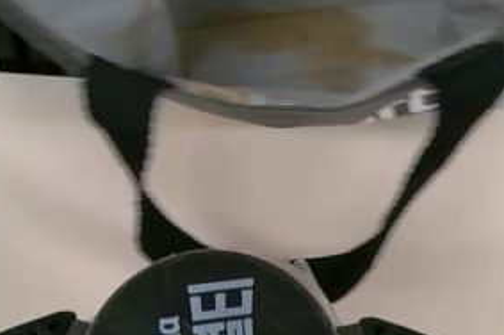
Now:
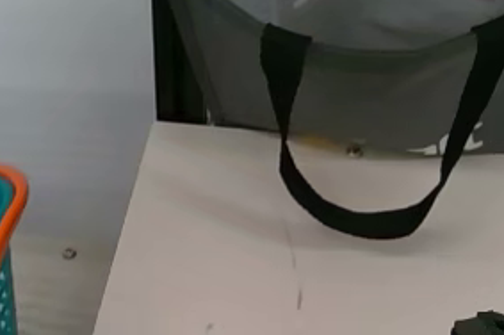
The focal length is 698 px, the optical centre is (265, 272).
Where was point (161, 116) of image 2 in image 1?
out of view
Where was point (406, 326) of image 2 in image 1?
out of view
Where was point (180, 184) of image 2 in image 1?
[26, 184]
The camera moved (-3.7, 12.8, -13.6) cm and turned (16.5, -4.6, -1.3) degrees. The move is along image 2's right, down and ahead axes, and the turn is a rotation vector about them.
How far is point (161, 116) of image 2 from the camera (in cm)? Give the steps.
In image 1: out of view, so can't triangulate
Depth by eye ≈ 58.9 cm
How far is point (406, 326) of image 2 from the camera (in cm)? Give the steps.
In image 1: out of view, so can't triangulate
Depth by eye ≈ 44.8 cm
